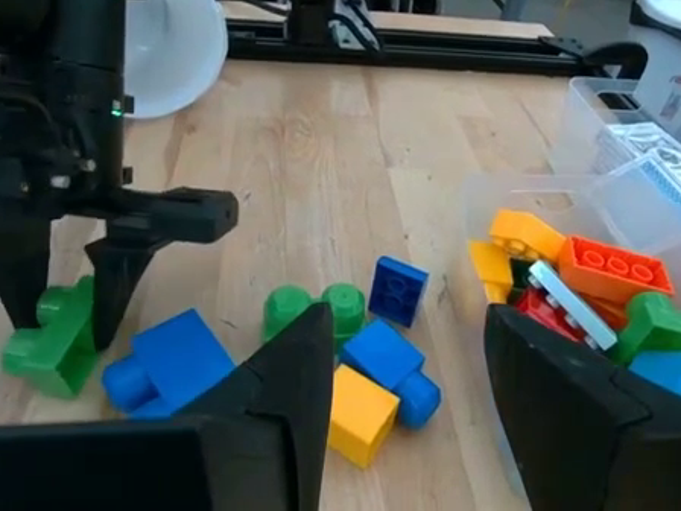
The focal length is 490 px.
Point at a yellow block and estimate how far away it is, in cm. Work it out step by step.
Location: (362, 403)
Edges: (335, 449), (372, 382)
Apparent size = √((372 − 335)² + (449 − 382)²) = 77 px
Real size ≈ 3.9 cm
Distance from the camera = focal length × real size / apparent size = 490 × 3.9 / 77 = 24.8 cm
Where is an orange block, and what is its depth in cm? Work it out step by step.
Location: (532, 242)
Edges: (493, 220), (558, 253)
Apparent size = √((558 − 493)² + (253 − 220)²) = 73 px
Real size ≈ 4.8 cm
Distance from the camera = focal length × real size / apparent size = 490 × 4.8 / 73 = 32.2 cm
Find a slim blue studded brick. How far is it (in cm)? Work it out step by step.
Location: (400, 280)
Edges: (373, 282), (420, 300)
Apparent size = √((420 − 373)² + (300 − 282)²) = 50 px
Real size ≈ 3.2 cm
Distance from the camera = focal length × real size / apparent size = 490 × 3.2 / 50 = 31.4 cm
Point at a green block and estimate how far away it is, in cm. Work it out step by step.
Location: (663, 329)
Edges: (646, 292), (658, 350)
Apparent size = √((658 − 646)² + (350 − 292)²) = 59 px
Real size ≈ 3.3 cm
Distance from the camera = focal length × real size / apparent size = 490 × 3.3 / 59 = 27.4 cm
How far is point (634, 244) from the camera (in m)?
0.367
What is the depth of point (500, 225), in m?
0.338
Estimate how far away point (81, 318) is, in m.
0.272
